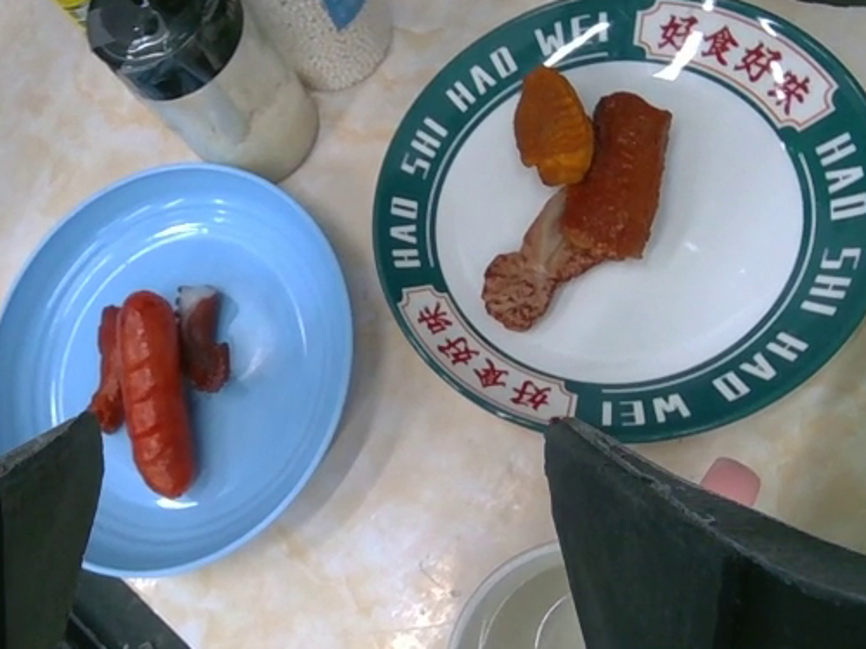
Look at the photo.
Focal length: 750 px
Query: To tow the blue plate at pixel (191, 224) further from the centre of the photo, which side of it should the rope be tied to, left or right?
a: left
b: right
Result: a
Query: Which half of the photo, left or right, would you crop off to keep the part of the blue plate at pixel (191, 224)?
a: left
b: right
Result: b
